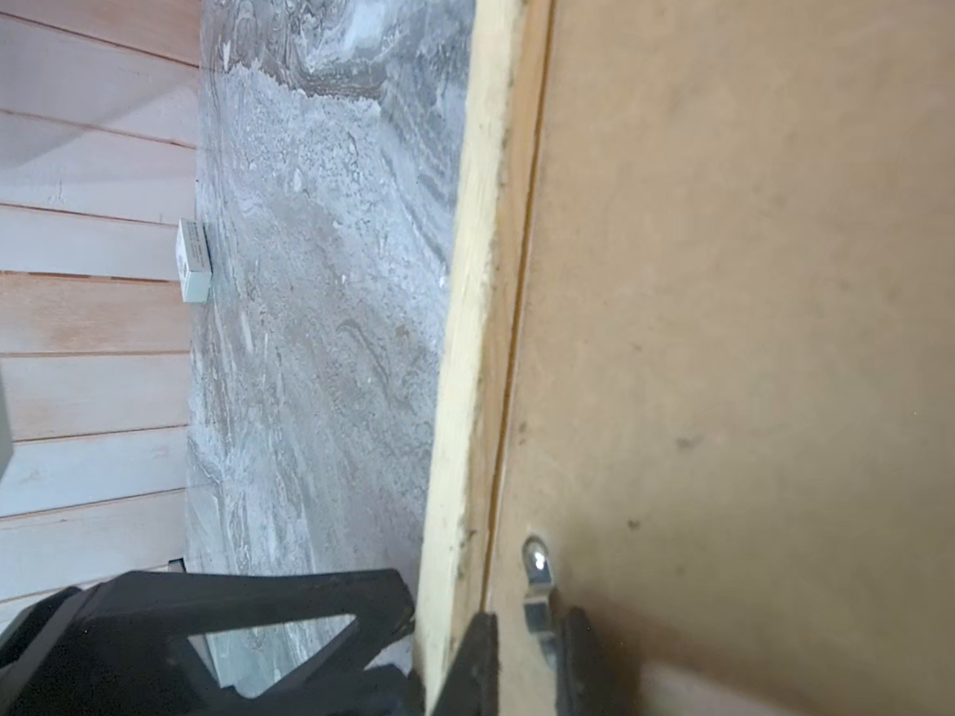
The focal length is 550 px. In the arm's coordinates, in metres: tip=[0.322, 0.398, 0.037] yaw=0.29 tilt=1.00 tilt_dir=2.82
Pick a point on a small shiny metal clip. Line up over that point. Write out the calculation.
Small shiny metal clip: pixel (537, 594)
Spot straight below the gripper: (551, 627)
Error right in the image ≈ -0.005 m
Error up in the image ≈ 0.004 m
Image right, in the arm's axes = (cos(yaw), sin(yaw)) = (cos(0.29), sin(0.29)) = (0.958, 0.286)
Image up, in the arm's axes = (-sin(yaw), cos(yaw)) = (-0.286, 0.958)
Move = error right · image right + error up · image up = -0.005 · (0.958, 0.286) + 0.004 · (-0.286, 0.958) = (-0.006, 0.002) m
Target = tip + move = (0.322, 0.398) + (-0.006, 0.002) = (0.316, 0.400) m
Length of the move = √((-0.006)² + 0.002²) = 0.006 m
Lined up already (within 0.02 m)? 0.006 < 0.02, so yes
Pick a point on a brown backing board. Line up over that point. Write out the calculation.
Brown backing board: pixel (924, 272)
Spot straight below the gripper: (551, 627)
Error right in the image ≈ 0.058 m
Error up in the image ≈ 0.055 m
Image right, in the arm's axes = (cos(yaw), sin(yaw)) = (cos(0.29), sin(0.29)) = (0.958, 0.286)
Image up, in the arm's axes = (-sin(yaw), cos(yaw)) = (-0.286, 0.958)
Move = error right · image right + error up · image up = 0.058 · (0.958, 0.286) + 0.055 · (-0.286, 0.958) = (0.040, 0.069) m
Target = tip + move = (0.322, 0.398) + (0.040, 0.069) = (0.362, 0.467) m
Length of the move = √(0.040² + 0.069²) = 0.080 m
Lined up already (within 0.02 m)? 0.080 ≥ 0.02, so no
